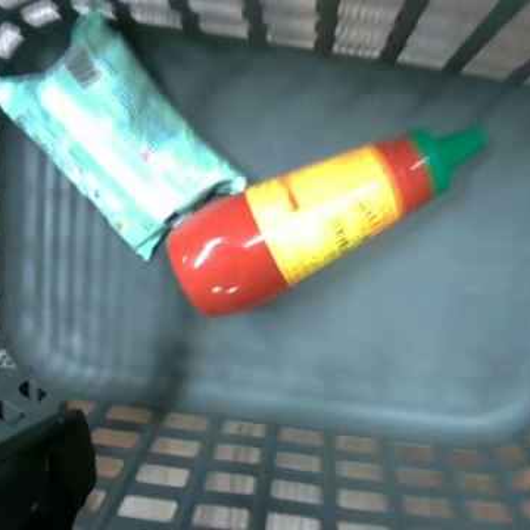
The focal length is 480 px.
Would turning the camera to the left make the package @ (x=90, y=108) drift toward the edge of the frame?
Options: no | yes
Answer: no
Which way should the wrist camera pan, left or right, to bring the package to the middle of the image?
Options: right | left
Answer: left
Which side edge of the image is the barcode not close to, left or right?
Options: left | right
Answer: right
